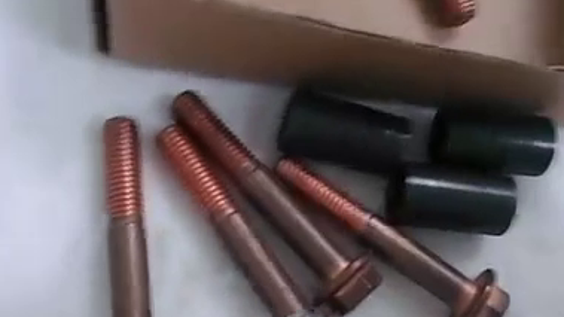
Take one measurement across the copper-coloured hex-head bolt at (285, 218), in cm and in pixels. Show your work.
True size ≈ 7.6 cm
Edges: (171, 104), (365, 298)
Size in pixels = √((365 - 171)² + (298 - 104)²) = 274 px
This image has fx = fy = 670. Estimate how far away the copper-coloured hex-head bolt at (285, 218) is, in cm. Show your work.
Depth = focal length · true size / size in pixels = 670 · 7.6 / 274 = 18.6 cm
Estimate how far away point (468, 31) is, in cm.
21.8
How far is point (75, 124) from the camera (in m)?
0.182
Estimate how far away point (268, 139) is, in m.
0.195
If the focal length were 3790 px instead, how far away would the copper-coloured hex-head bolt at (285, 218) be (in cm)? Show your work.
Depth = focal length · true size / size in pixels = 3790 · 7.6 / 274 = 105.1 cm
